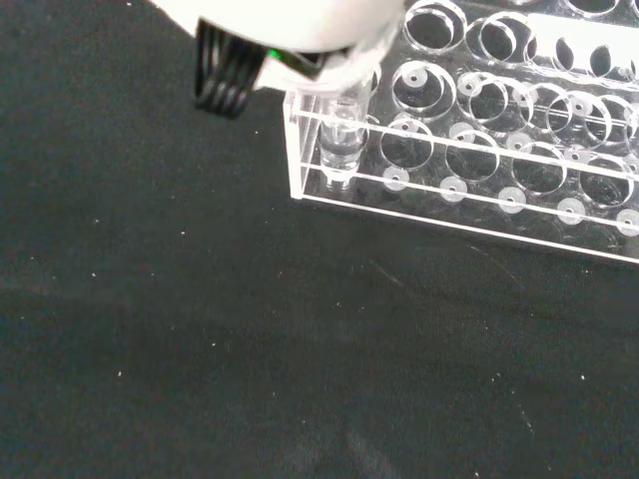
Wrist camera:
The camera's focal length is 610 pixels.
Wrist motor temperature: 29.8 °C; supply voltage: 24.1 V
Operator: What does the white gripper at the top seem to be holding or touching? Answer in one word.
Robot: Tube
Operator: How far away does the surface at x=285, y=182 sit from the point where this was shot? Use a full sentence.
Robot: Measured from the camera, the surface at x=285, y=182 is 256mm away.
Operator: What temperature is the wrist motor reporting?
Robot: The wrist motor is at 29.8 °C.
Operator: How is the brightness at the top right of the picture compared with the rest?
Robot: Brighter, with washed-out white areas
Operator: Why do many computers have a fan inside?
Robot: A fan moves air through the computer to keep its parts from overheating.
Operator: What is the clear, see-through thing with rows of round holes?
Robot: A test tube rack
